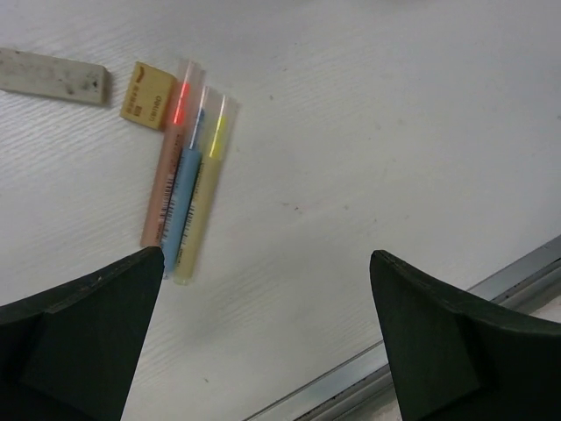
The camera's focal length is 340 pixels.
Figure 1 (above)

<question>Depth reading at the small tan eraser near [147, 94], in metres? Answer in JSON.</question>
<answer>{"estimate_m": 0.189}</answer>
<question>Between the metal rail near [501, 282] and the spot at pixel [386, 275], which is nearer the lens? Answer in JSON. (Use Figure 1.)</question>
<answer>{"estimate": "spot at pixel [386, 275]"}</answer>
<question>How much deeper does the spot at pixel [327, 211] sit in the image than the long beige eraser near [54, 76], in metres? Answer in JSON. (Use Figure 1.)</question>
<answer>{"estimate_m": 0.054}</answer>
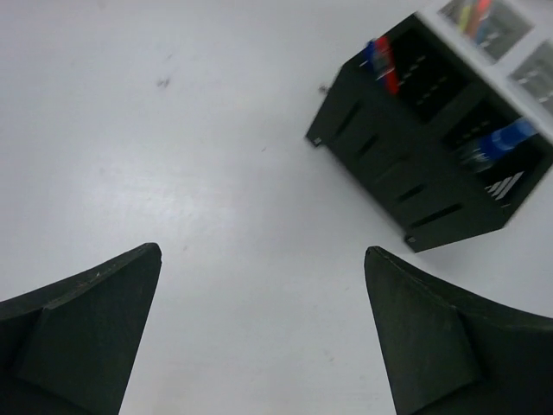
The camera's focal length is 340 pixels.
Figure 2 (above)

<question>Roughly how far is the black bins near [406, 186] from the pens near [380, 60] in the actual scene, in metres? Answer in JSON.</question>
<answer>{"estimate_m": 0.116}</answer>
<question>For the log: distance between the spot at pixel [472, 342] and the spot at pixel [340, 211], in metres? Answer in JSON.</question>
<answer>{"estimate_m": 0.323}</answer>
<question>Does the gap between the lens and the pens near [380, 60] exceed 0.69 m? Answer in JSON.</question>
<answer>{"estimate": false}</answer>
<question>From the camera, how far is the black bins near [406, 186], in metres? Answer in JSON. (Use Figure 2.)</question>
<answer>{"estimate_m": 0.321}</answer>
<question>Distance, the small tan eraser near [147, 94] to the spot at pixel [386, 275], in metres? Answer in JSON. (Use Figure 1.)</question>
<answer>{"estimate_m": 0.157}</answer>
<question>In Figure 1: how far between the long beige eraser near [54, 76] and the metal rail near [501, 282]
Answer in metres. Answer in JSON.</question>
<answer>{"estimate_m": 0.341}</answer>
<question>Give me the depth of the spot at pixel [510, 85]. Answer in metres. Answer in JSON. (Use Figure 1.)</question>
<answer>{"estimate_m": 0.253}</answer>
